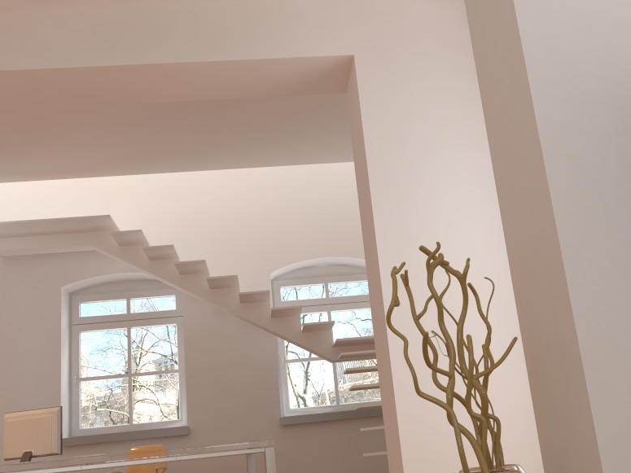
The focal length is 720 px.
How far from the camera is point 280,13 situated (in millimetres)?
4611

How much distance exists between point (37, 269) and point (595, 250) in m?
7.38

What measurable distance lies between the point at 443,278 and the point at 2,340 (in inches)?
218

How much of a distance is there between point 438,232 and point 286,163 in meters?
3.19

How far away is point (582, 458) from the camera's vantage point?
1.61 meters

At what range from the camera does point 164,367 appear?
388 inches

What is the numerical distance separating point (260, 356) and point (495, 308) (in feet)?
13.8

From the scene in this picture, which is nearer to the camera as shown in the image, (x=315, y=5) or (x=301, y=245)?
(x=315, y=5)

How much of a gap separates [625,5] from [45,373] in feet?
23.6

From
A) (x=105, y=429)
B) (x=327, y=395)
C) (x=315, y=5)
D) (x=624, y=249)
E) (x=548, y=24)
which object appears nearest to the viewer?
(x=624, y=249)

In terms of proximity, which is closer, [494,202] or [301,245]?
[494,202]

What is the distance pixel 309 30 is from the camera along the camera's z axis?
15.1ft

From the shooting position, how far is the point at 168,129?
20.5 ft

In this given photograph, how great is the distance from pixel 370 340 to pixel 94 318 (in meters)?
3.27

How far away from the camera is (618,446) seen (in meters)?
1.53

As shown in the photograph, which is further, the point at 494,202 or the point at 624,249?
the point at 494,202

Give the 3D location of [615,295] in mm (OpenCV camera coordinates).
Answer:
(683, 134, 1629)

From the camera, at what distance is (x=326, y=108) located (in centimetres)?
612

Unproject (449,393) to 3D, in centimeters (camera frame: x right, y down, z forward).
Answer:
(30, 35, 162)

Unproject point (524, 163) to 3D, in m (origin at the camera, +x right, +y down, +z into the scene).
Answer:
(0.54, -0.19, 1.84)

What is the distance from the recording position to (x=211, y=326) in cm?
796

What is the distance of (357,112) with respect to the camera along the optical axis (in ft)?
15.1

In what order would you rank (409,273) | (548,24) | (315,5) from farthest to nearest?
(315,5)
(409,273)
(548,24)
